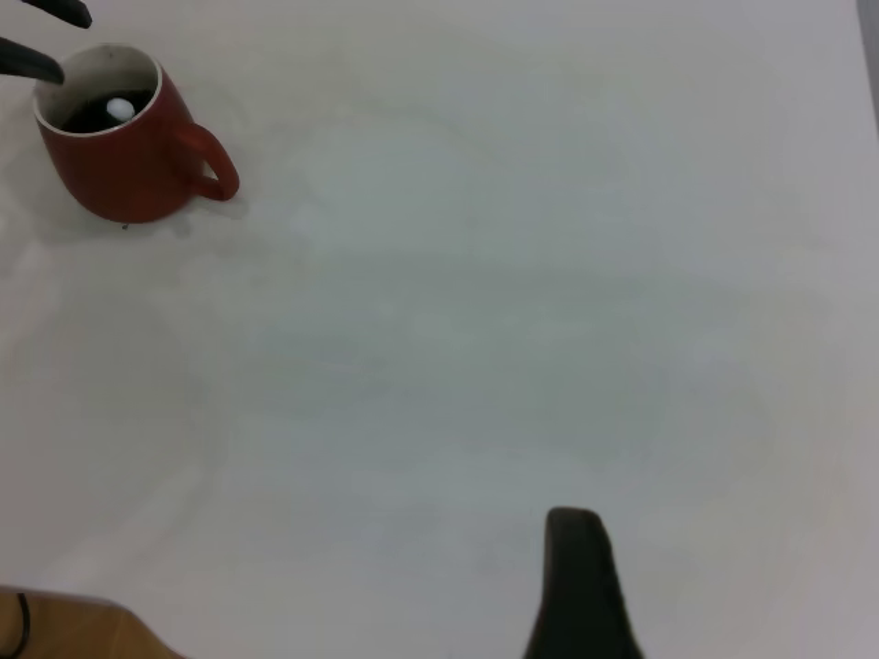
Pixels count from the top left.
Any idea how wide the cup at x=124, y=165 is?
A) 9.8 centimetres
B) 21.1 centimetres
A
